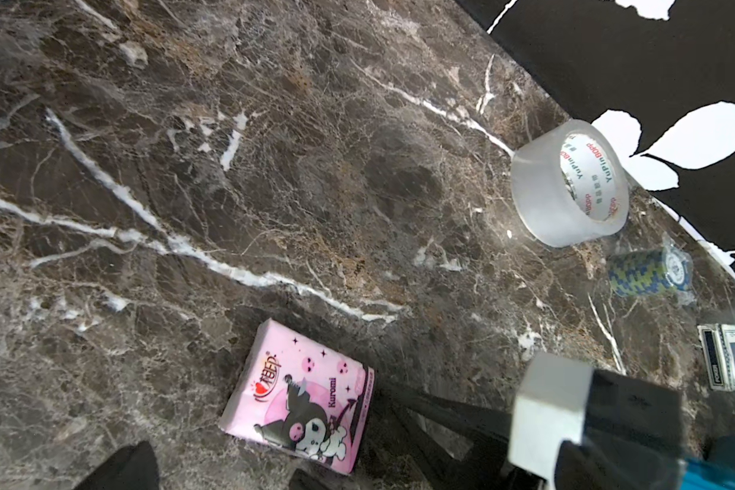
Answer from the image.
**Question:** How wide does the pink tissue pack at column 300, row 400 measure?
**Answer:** 7.0 centimetres.

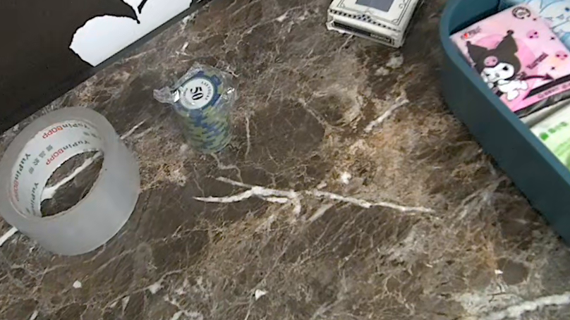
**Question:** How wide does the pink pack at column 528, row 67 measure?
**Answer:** 7.1 centimetres.

